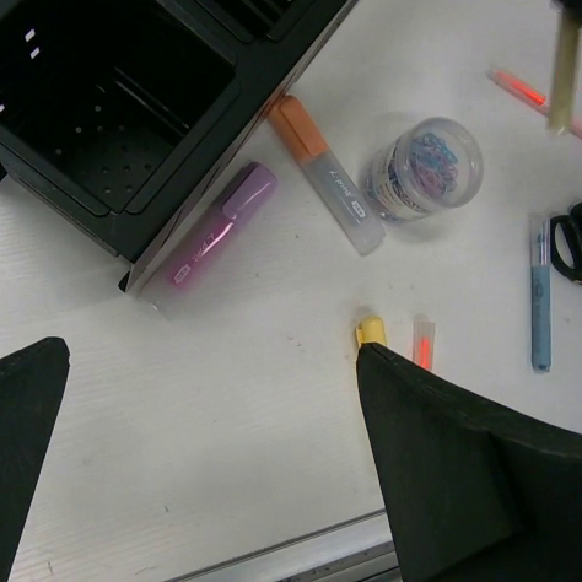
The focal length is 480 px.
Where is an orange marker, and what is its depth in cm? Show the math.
Location: (324, 171)
Endpoints: (311, 185), (340, 166)
Size in the image = √((340 - 311)² + (185 - 166)²) = 35 px
Physical size ≈ 2.3 cm
Distance = focal length · physical size / size in the image = 480 · 2.3 / 35 = 31.5 cm
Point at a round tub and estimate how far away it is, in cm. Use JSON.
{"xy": [429, 165], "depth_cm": 29.5}
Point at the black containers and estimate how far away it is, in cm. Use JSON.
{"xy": [85, 103], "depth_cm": 27.5}
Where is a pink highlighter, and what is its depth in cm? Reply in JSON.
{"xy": [220, 238], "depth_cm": 30.0}
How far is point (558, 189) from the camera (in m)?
0.38
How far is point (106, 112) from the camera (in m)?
0.28
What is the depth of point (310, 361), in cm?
32.0
